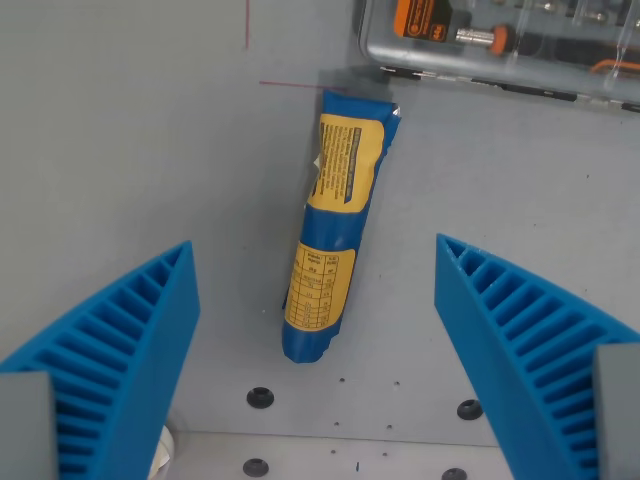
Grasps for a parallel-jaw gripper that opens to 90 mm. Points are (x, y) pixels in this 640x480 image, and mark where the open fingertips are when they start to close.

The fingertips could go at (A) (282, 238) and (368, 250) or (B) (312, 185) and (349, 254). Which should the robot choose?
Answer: A

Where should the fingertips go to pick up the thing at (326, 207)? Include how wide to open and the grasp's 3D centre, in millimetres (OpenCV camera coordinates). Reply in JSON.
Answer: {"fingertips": [[281, 218], [378, 233]], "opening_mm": 55, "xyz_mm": [4, -11, 337]}

